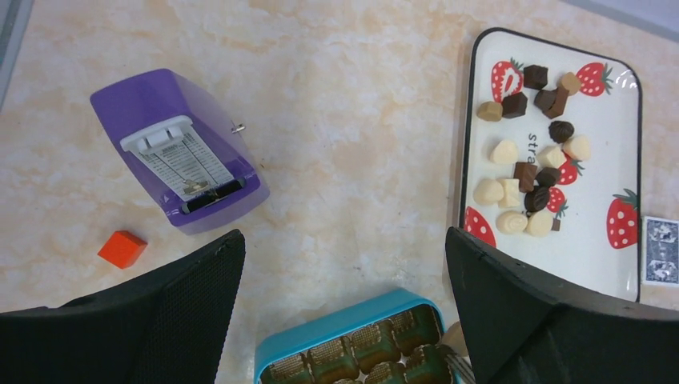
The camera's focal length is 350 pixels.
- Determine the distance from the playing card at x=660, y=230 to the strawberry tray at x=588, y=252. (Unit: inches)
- 4.3 inches.
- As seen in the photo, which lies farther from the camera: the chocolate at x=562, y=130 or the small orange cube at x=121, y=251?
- The chocolate.
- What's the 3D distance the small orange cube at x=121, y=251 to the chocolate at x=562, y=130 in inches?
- 20.0 inches.
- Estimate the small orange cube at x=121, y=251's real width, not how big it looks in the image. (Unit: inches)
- 1.1 inches.
